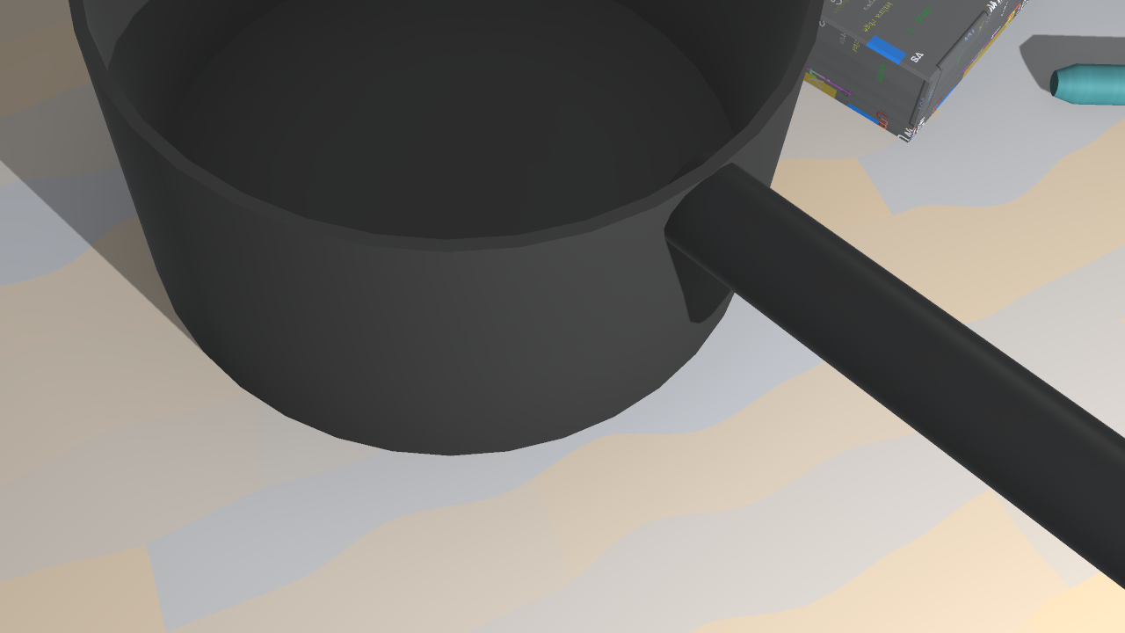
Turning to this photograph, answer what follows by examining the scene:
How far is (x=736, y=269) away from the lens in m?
0.337

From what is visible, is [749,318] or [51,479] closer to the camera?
[51,479]

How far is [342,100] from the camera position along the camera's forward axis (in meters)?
0.464

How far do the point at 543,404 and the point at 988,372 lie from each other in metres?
0.123

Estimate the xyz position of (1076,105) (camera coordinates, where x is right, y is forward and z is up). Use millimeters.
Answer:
(148, 482, 61)

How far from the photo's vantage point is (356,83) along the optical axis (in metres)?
0.468

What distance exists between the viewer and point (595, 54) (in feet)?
1.567

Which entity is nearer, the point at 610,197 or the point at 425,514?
the point at 425,514

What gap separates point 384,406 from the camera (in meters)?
0.392

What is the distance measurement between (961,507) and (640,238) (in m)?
0.123

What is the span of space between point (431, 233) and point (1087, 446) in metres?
0.200

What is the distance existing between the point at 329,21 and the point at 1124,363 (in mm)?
239

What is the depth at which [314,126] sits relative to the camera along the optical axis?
1.507ft

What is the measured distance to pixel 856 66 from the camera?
46.2cm

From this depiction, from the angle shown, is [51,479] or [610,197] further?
[610,197]

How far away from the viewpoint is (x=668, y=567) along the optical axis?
0.400 metres

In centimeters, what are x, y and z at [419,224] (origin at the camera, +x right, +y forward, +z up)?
(-3.8, 44.4, 2.4)

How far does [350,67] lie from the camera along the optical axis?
18.54 inches

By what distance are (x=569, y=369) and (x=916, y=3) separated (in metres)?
0.158

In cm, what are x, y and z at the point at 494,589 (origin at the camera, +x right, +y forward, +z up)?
(-1.6, 39.5, -6.5)

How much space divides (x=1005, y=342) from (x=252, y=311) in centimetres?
19.7
